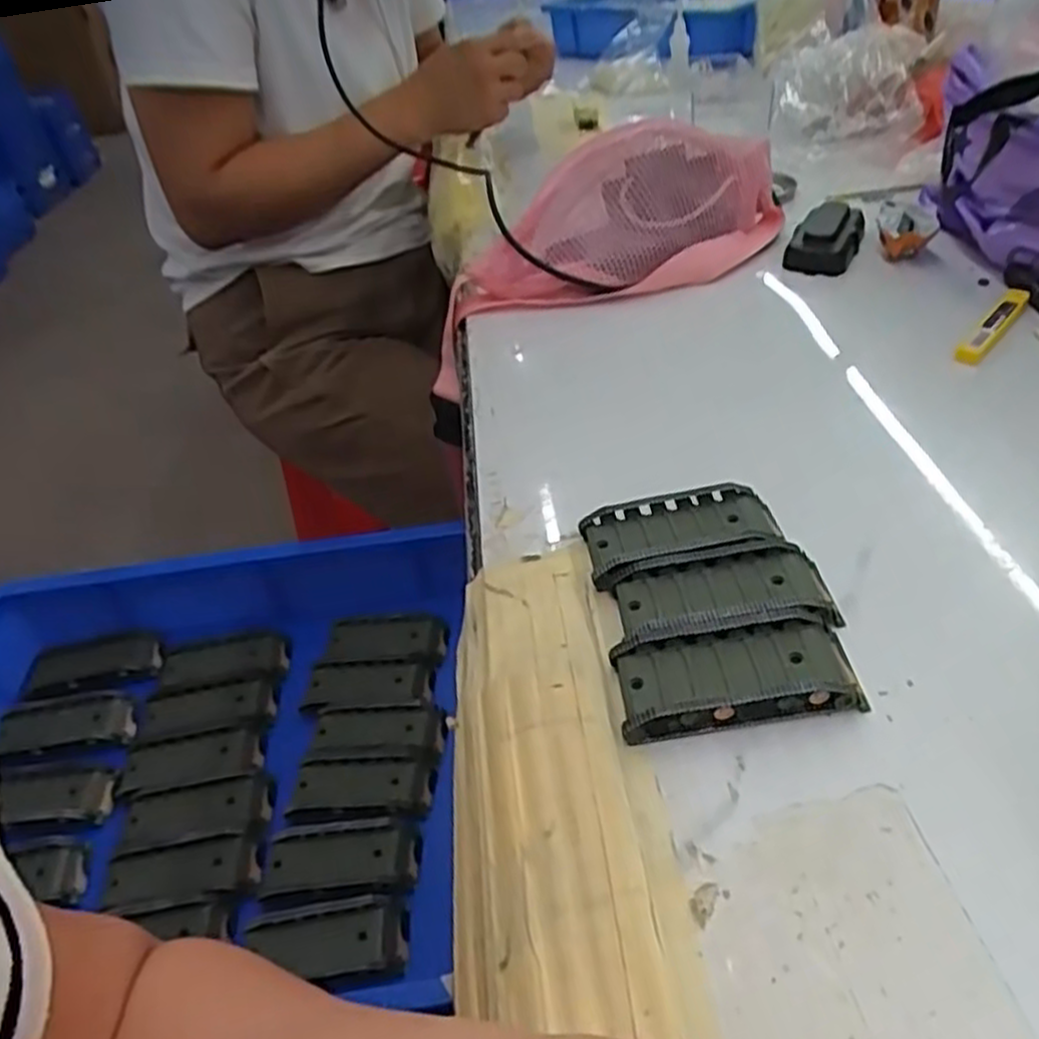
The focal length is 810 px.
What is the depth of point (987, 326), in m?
0.547
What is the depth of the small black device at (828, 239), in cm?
66.9
